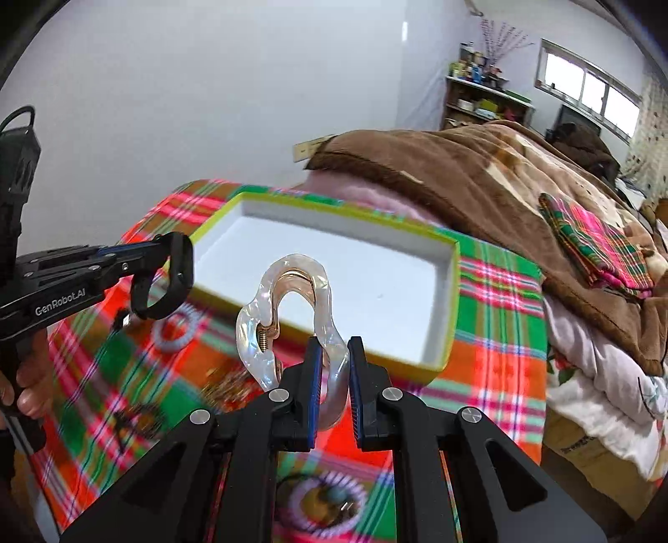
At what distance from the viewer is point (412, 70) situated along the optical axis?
1180mm

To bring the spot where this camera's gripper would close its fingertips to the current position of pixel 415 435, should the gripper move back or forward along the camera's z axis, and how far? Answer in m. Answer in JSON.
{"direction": "back", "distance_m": 0.075}

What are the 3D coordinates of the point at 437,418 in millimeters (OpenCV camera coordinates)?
(32, 42, 65)

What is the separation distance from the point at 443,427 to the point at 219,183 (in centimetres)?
46.4

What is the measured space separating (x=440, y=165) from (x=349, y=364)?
44.1cm

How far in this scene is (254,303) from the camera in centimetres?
12.7

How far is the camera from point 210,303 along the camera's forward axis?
22.3cm

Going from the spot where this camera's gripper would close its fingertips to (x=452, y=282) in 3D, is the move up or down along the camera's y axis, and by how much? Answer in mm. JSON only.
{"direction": "up", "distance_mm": 35}

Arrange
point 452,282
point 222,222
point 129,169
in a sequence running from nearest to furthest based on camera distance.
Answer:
point 452,282 < point 222,222 < point 129,169

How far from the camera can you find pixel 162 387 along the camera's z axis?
17.8 cm

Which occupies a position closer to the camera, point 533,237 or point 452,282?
point 452,282

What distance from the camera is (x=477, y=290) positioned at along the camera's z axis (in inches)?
9.69

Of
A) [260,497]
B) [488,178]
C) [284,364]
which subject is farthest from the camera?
[488,178]

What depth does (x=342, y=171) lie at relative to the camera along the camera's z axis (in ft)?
1.395

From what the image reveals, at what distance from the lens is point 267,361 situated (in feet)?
0.360

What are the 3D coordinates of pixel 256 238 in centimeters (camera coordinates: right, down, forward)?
(-9.1, -5.1, 30.2)

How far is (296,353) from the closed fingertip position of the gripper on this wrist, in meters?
0.086

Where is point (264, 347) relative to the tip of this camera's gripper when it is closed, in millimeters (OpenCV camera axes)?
(-33, -5, -13)

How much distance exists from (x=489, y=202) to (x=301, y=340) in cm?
43.3

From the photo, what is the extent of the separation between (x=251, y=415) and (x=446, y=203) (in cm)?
38.9

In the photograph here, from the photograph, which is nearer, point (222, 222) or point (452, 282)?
point (452, 282)

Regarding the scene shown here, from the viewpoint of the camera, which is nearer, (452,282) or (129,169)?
(452,282)

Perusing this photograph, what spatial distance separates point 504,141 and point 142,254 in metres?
1.018

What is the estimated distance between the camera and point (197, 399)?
0.175 metres

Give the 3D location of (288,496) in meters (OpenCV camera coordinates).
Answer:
(-0.030, 0.148, 0.128)

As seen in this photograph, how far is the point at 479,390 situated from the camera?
0.176 meters

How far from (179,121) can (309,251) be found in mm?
782
